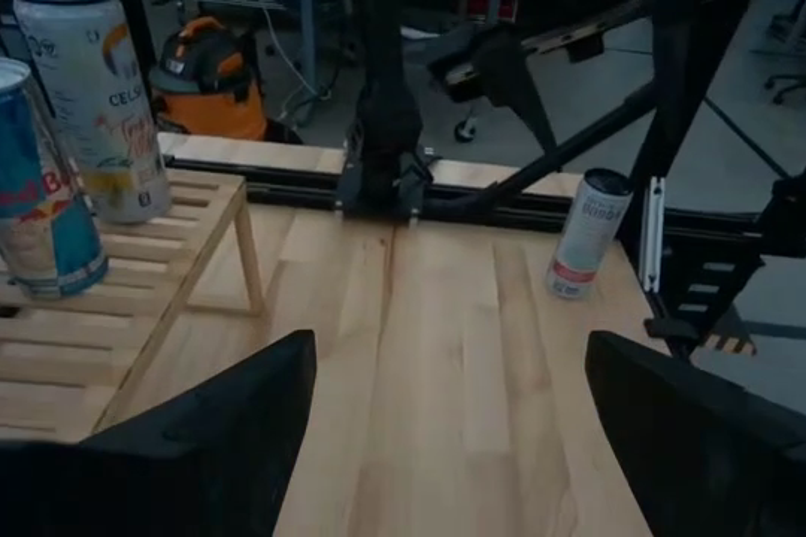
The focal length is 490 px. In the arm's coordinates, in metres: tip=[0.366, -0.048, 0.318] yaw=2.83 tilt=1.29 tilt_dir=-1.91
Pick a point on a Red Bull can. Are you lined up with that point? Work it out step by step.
Red Bull can: pixel (18, 173)
Where the gripper would land, going straight down: below the image
Error right in the image ≈ -0.217 m
Error up in the image ≈ 0.158 m
Image right, in the arm's axes = (cos(yaw), sin(yaw)) = (cos(2.83), sin(2.83)) = (-0.952, 0.307)
Image up, in the arm's axes = (-sin(yaw), cos(yaw)) = (-0.307, -0.952)
Move = error right · image right + error up · image up = -0.217 · (-0.952, 0.307) + 0.158 · (-0.307, -0.952) = (0.158, -0.217) m
New position = tip + move = (0.366, -0.048) + (0.158, -0.217) = (0.524, -0.265) m
Distance to move = √(0.158² + (-0.217)²) = 0.268 m
Lined up (within 0.02 m)? 0.268 ≥ 0.02, so no
